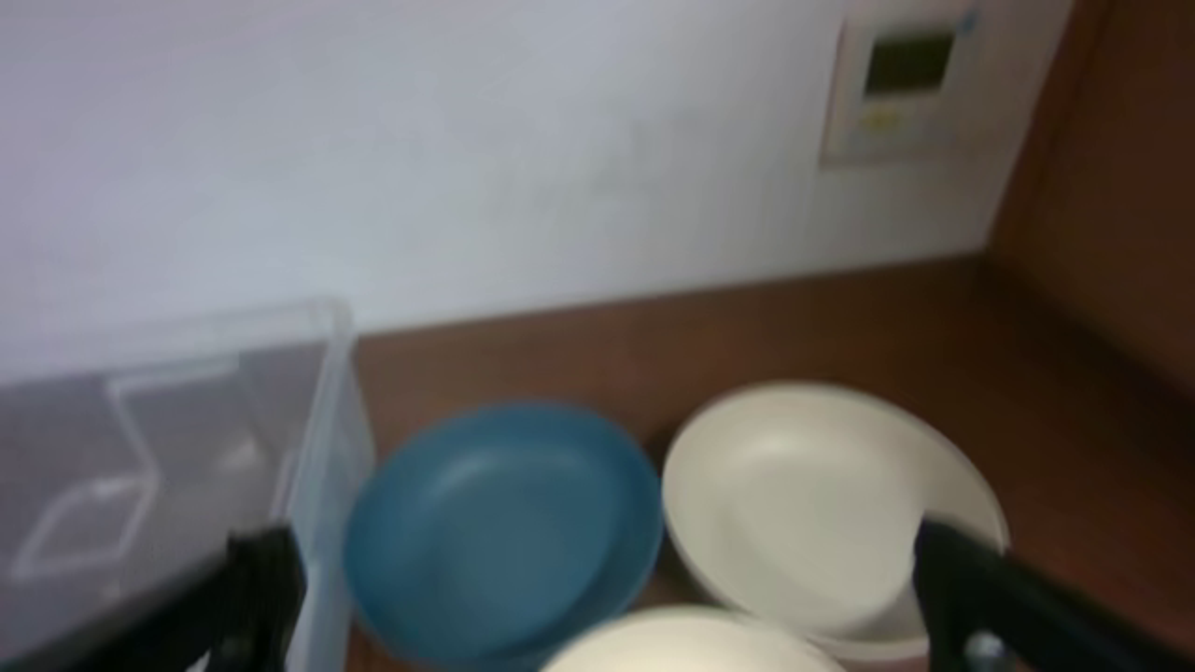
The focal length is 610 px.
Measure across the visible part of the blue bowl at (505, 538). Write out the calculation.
Actual size ≈ 19.7 cm
Opposite edges: (364, 620), (639, 448)
Size in the image = √((639 − 364)² + (620 − 448)²) = 324 px
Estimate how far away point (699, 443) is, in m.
0.433
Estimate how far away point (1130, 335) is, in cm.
55.1
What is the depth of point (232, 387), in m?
0.454
